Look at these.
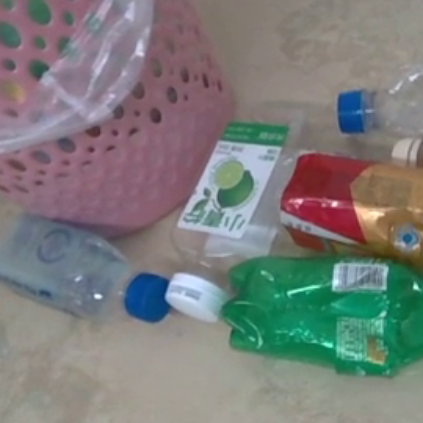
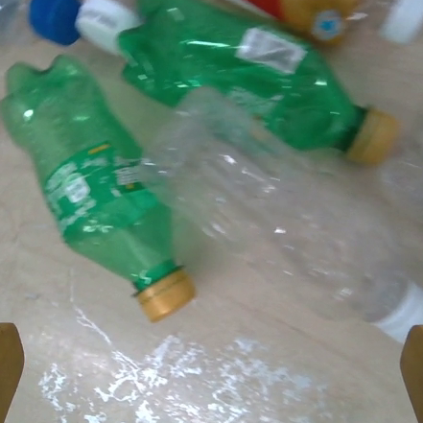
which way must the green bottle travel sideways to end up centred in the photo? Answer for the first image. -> Left
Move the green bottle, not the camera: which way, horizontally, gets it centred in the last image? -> Right
